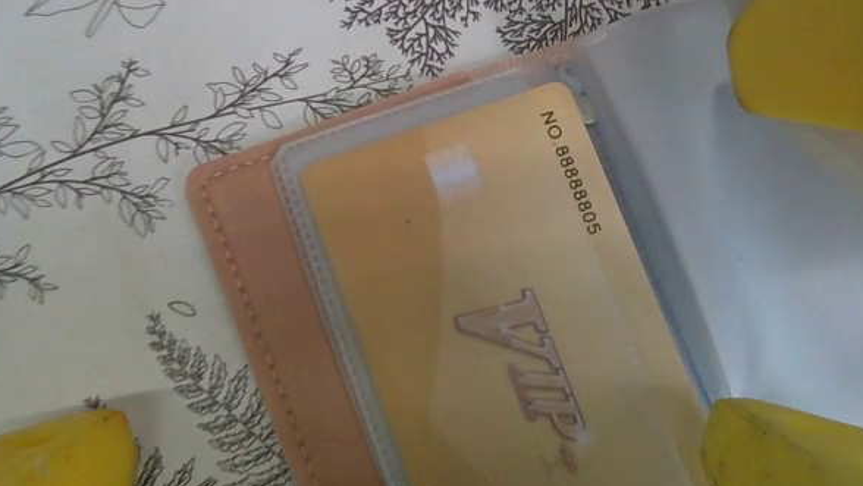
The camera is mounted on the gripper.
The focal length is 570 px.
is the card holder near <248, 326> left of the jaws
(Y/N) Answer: Y
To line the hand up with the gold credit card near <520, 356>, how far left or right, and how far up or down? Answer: right by 1.8 cm, up by 0.8 cm
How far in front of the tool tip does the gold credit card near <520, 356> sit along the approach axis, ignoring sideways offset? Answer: 1.0 cm
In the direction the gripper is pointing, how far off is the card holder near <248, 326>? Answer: 1.9 cm
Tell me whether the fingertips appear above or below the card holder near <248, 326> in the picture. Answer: below
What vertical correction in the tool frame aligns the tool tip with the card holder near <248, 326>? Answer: up by 0.7 cm
